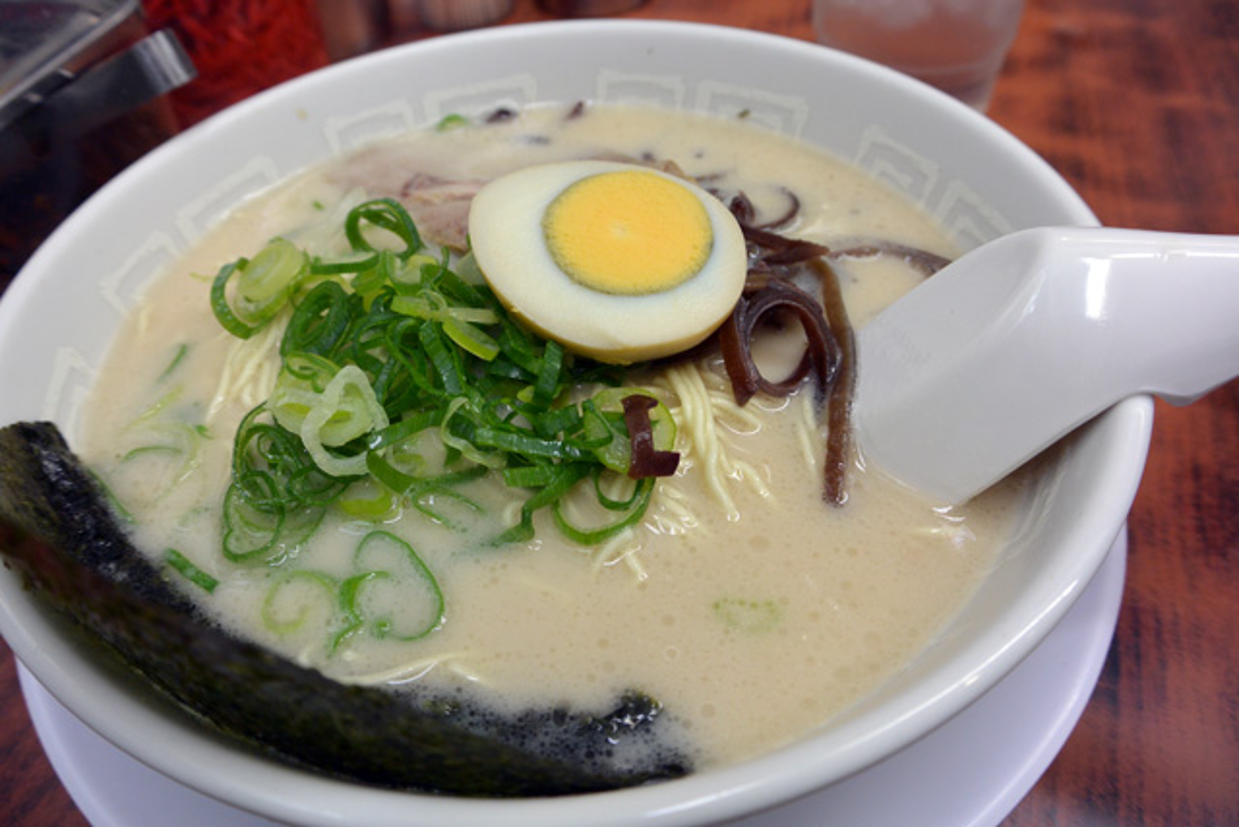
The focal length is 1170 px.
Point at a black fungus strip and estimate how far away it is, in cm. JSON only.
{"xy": [841, 388], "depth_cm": 22.4}
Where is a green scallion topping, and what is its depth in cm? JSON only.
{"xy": [409, 394], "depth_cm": 21.3}
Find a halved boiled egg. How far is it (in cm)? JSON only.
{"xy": [608, 256], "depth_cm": 22.0}
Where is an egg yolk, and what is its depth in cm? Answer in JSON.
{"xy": [628, 233], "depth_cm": 22.3}
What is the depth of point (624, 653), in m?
0.195
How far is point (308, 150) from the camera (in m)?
0.293
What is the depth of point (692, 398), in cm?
22.4
